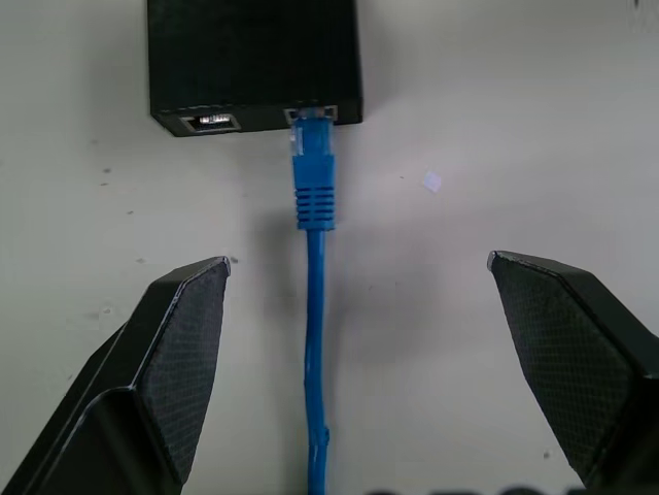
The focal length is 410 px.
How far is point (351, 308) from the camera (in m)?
0.123
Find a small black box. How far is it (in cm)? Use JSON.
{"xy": [237, 64], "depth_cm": 10.5}
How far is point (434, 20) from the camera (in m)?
0.122
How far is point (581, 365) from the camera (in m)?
0.069
